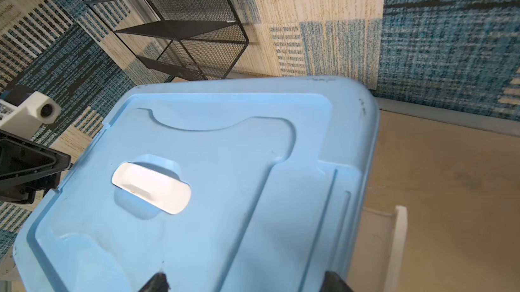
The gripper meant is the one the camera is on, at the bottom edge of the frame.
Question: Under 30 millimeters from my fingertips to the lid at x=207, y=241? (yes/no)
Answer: No

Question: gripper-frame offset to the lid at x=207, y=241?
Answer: Left by 24 millimeters, down by 21 millimeters and forward by 47 millimeters

